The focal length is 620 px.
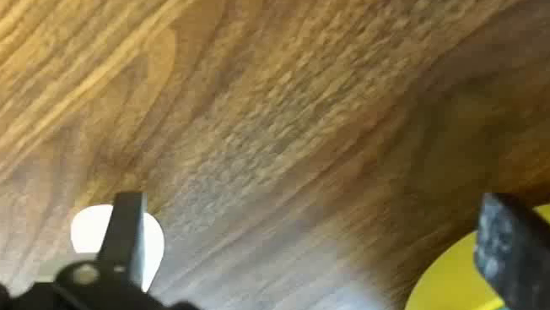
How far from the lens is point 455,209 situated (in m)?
0.268

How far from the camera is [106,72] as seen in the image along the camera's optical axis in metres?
0.223

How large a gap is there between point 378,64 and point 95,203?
0.126 metres

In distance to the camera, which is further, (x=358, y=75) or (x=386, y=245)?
(x=386, y=245)

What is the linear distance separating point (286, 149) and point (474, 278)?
85mm

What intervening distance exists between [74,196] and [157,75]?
0.066 metres

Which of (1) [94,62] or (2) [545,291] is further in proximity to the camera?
(1) [94,62]

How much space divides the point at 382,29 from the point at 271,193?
0.079 m

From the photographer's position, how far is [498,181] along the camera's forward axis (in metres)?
0.262

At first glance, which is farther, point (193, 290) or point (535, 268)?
point (193, 290)

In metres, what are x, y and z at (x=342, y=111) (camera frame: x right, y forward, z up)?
(0.025, 0.240, 0.017)

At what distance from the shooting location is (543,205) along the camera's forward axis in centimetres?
27.0

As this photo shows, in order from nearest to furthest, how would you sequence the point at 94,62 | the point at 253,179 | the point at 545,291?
the point at 545,291 → the point at 94,62 → the point at 253,179

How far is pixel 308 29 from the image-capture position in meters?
0.222

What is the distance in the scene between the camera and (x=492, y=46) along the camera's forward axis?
23.1cm

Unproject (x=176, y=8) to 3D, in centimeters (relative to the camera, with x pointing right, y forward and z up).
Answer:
(-3.4, 21.3, 5.1)

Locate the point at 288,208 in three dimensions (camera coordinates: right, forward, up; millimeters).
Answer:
(5, 261, -22)

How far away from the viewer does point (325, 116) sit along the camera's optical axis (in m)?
0.240

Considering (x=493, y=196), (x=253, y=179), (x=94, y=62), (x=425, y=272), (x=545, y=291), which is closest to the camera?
(x=545, y=291)

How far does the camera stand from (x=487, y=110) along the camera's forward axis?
0.245 metres

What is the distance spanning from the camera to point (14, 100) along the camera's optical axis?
225 millimetres

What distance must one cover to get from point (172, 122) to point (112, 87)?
0.026 m
